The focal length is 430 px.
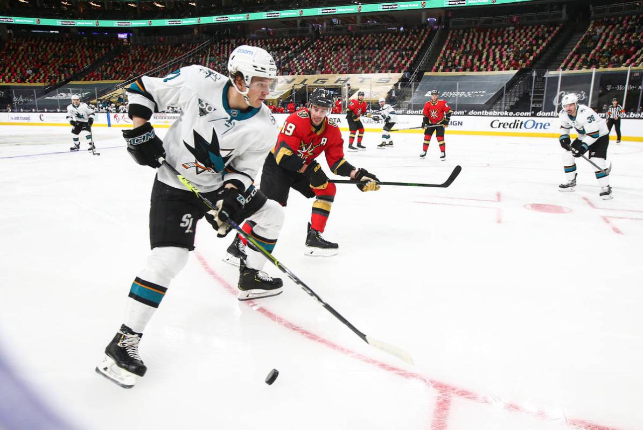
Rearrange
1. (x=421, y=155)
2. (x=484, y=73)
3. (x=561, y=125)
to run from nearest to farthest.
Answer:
(x=561, y=125), (x=421, y=155), (x=484, y=73)

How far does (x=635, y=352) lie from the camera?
1979 millimetres

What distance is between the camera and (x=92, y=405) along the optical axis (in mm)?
1604

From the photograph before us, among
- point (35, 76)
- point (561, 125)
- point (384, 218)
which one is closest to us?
point (384, 218)

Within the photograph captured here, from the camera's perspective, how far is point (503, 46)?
19.8m

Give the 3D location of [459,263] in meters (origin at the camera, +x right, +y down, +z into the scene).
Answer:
(1.00, 0.35, 3.11)

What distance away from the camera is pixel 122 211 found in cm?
447

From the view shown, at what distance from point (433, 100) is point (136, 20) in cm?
2512

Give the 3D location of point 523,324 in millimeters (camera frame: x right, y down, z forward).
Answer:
(1048, 571, 2229)

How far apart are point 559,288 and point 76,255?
11.0ft

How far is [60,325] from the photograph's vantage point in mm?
2170

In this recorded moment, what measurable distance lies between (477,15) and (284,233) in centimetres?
2331

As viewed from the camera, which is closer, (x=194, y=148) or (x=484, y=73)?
(x=194, y=148)

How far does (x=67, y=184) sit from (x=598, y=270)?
6144 millimetres

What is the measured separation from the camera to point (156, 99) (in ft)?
6.26

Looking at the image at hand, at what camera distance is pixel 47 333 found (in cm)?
210

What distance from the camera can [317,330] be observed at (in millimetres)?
2145

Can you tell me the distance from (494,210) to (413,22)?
23554 mm

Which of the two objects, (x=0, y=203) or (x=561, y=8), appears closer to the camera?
(x=0, y=203)

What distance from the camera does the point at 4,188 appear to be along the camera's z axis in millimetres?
5531

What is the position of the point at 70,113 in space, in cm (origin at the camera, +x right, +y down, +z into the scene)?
(-554, -223, 947)

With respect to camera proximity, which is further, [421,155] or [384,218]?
[421,155]

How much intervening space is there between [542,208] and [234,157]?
3902 mm
